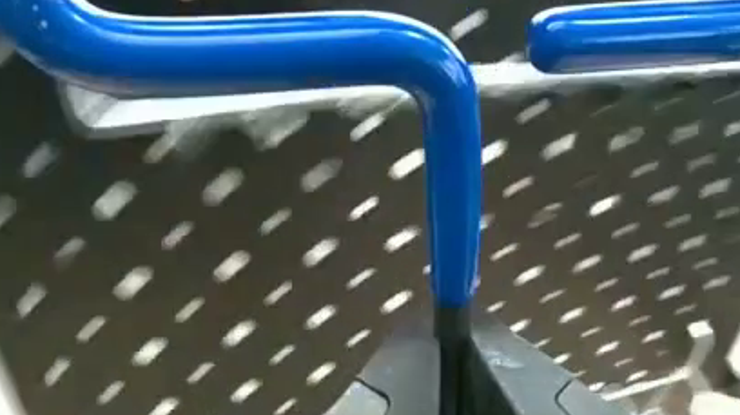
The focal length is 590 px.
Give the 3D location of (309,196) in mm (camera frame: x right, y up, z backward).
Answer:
(-16, 3, -160)

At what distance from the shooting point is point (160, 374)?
17.2 cm

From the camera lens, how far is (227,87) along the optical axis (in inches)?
2.85

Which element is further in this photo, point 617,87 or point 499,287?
point 499,287

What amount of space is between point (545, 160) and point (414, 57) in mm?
118

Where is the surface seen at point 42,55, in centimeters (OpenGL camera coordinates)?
(-3.7, 1.7, -6.8)

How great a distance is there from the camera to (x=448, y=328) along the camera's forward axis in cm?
9.2

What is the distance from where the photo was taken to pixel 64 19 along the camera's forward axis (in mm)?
67

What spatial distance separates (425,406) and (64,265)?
0.113 meters

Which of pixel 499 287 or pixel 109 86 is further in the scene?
pixel 499 287

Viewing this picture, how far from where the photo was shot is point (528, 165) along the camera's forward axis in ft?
0.592

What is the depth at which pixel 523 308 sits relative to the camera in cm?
21.3

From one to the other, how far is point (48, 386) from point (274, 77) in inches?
5.29

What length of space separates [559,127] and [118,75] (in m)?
0.138

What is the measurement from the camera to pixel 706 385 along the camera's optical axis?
10.97 inches

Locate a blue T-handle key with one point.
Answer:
(412, 29)

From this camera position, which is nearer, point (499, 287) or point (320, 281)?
point (320, 281)

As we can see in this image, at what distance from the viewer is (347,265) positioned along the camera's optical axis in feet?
0.577
